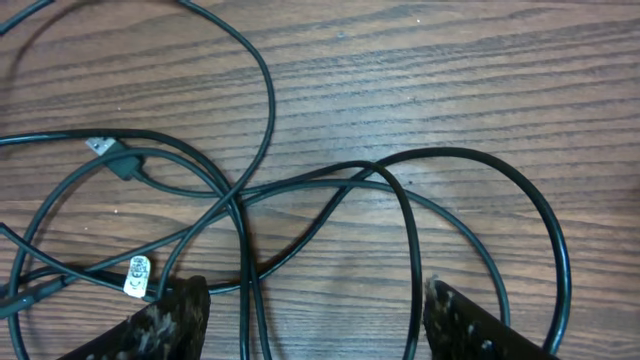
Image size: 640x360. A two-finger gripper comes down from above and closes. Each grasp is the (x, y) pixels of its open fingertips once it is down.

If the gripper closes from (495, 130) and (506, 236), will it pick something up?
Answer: Yes

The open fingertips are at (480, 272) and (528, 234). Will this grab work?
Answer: No

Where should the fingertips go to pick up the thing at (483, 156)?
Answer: [[478, 191], [523, 159]]

